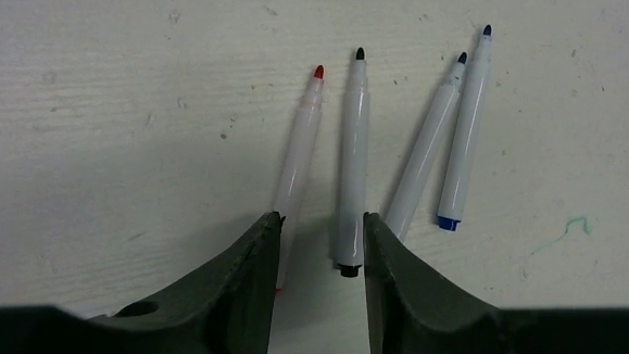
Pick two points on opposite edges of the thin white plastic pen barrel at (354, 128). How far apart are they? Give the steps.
Real size: about 8.8 cm
Edge pixels: (349, 276), (358, 49)
Size in the image = sqrt((358 - 349)^2 + (276 - 49)^2) = 227 px
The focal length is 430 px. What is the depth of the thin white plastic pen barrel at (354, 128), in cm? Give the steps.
Distance = focal length * real size / size in the image = 430 * 8.8 / 227 = 16.7 cm
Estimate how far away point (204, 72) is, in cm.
15.2
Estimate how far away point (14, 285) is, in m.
0.137
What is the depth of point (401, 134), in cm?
17.4
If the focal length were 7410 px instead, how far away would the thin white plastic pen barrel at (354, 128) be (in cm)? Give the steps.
Distance = focal length * real size / size in the image = 7410 * 8.8 / 227 = 287.3 cm
